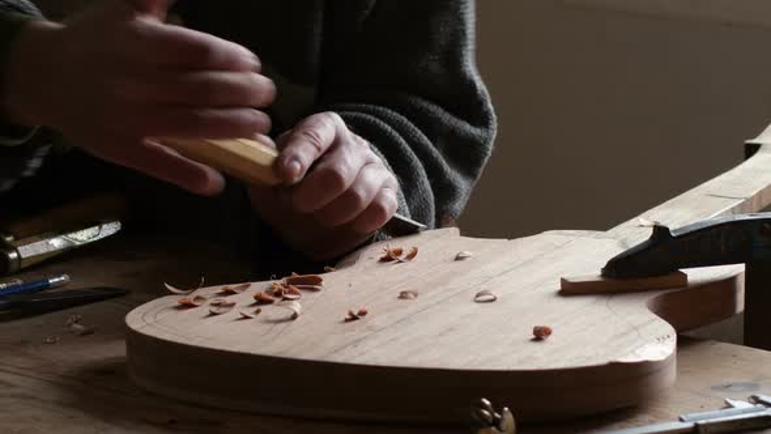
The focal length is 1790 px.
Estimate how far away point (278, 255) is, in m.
1.477
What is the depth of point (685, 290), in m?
1.217
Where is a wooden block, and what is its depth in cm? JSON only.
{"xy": [620, 284], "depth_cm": 121.8}
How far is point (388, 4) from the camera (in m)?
1.631
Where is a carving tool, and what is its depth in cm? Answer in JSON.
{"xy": [258, 169], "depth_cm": 125.3}
